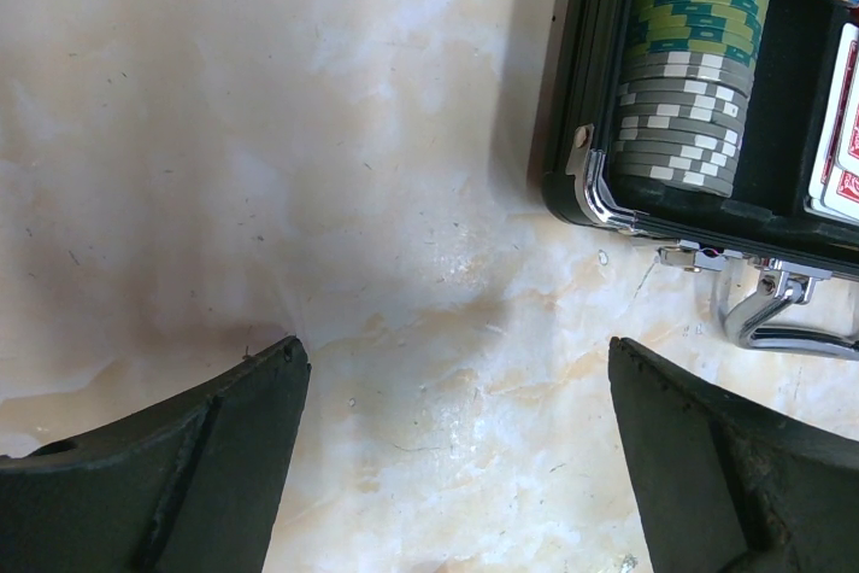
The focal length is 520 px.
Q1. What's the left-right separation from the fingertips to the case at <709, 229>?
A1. 3.2 in right

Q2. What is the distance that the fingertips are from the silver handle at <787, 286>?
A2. About 4.9 in

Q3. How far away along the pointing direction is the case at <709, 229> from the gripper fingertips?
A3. About 1.5 in

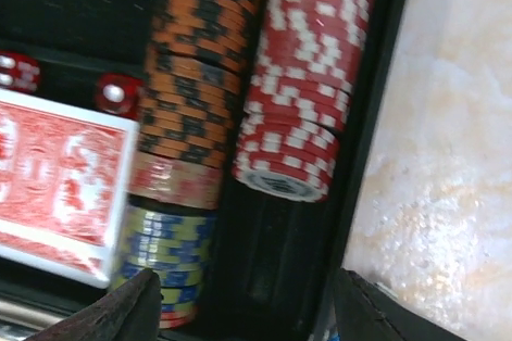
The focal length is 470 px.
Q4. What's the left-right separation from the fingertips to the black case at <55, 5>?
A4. 3.7 in left

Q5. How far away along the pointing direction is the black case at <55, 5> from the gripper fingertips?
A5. About 5.5 in

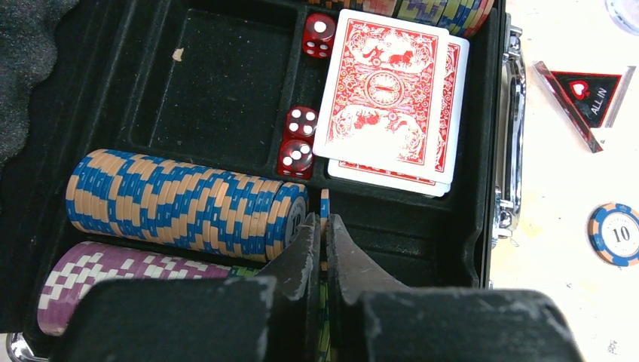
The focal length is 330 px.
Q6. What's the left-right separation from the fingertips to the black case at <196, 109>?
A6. 2.9 in left

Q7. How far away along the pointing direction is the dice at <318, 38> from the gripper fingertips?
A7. About 3.7 in

